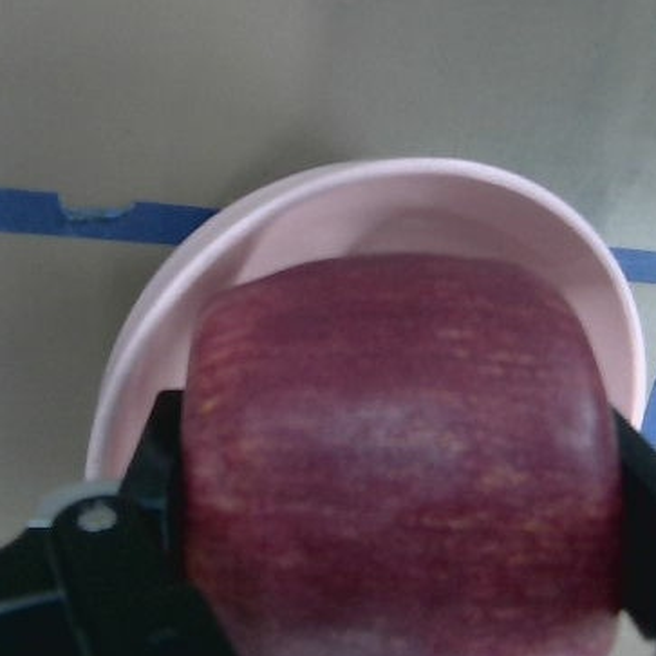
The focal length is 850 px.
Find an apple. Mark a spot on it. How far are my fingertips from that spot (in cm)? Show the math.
Where the fingertips would meet: at (379, 433), depth: about 15.9 cm
Apple: at (402, 470), depth: about 12.2 cm
Forward = object depth - fingertip depth = 12.2 - 15.9 = -3.7 cm
Right of the fingertips: about 0.1 cm
Down from the fingertips: about -0.4 cm
Straight-line distance = sqrt(forward^2 + right^2 + down^2) = sqrt((-3.7)^2 + 0.1^2 + (-0.4)^2) = 3.7 cm
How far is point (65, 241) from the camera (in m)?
0.19
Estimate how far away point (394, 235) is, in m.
0.20
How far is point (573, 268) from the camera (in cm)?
18.6
